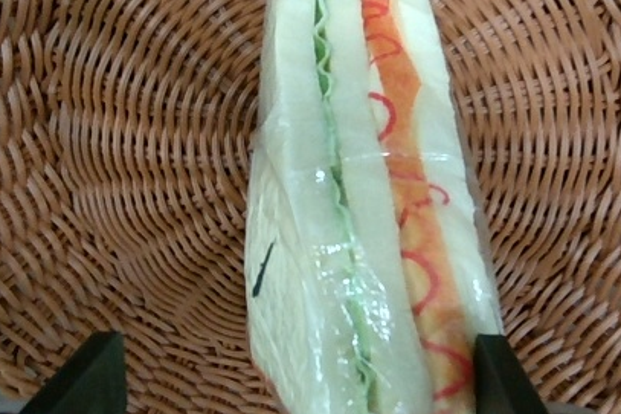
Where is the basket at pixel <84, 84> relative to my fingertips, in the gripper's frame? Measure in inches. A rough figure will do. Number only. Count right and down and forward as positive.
[-3, -3, 3]
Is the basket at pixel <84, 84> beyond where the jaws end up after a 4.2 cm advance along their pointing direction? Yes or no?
Yes.
